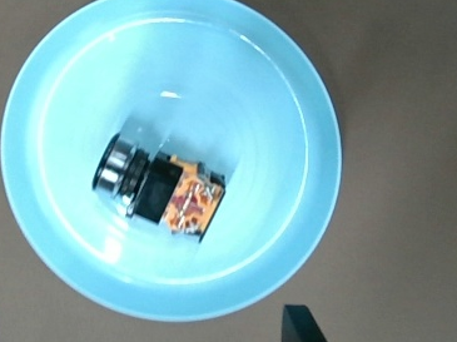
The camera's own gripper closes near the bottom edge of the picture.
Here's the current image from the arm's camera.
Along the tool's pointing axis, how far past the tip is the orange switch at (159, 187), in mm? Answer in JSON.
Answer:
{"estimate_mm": 89}
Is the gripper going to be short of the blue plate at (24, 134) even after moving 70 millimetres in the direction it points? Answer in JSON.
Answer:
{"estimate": true}
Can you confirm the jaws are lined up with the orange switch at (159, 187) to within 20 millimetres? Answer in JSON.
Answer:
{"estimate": false}
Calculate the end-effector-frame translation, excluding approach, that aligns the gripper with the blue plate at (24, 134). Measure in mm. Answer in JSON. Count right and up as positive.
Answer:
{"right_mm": -73, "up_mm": 60}
